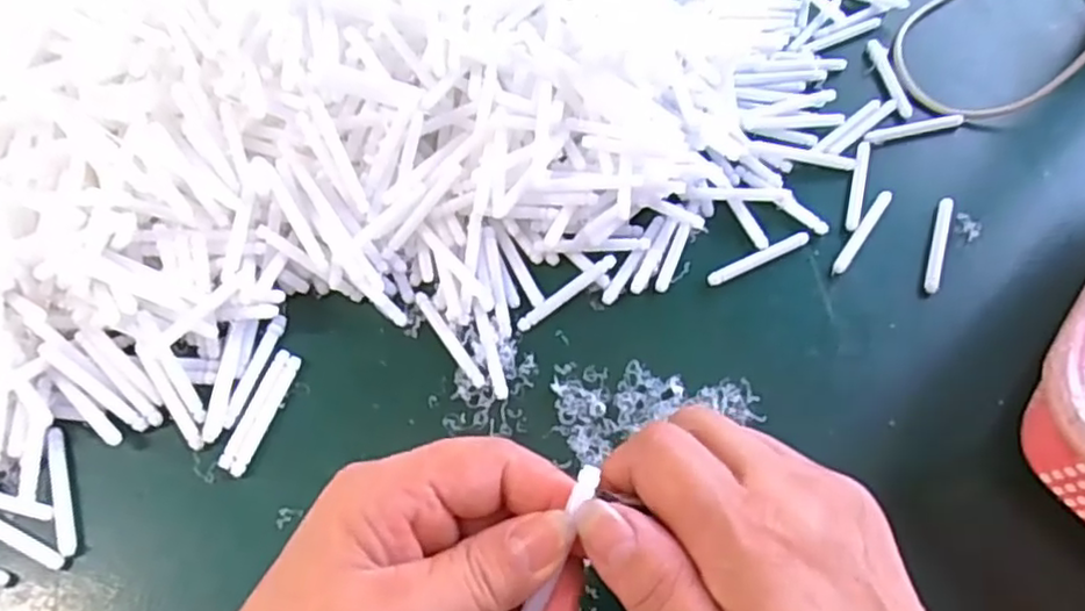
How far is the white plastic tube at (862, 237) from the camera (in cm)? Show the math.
Edges: (889, 190), (834, 275)
Actual span ≈ 5.3 cm
Apparent span = sqrt((889 - 834)^2 + (275 - 190)^2) = 101 px
Focal length ≈ 740 px
Distance = focal length * actual span / apparent span = 740 * 5.3 / 101 = 38.8 cm
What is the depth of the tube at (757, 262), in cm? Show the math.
Edges: (707, 282), (809, 235)
Actual span ≈ 5.8 cm
Apparent span = sqrt((809 - 707)^2 + (282 - 235)^2) = 112 px
Distance = focal length * actual span / apparent span = 740 * 5.8 / 112 = 38.3 cm
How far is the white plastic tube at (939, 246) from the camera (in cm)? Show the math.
Edges: (947, 197), (928, 295)
Actual span ≈ 5.2 cm
Apparent span = sqrt((947 - 928)^2 + (295 - 197)^2) = 100 px
Distance = focal length * actual span / apparent span = 740 * 5.2 / 100 = 38.5 cm
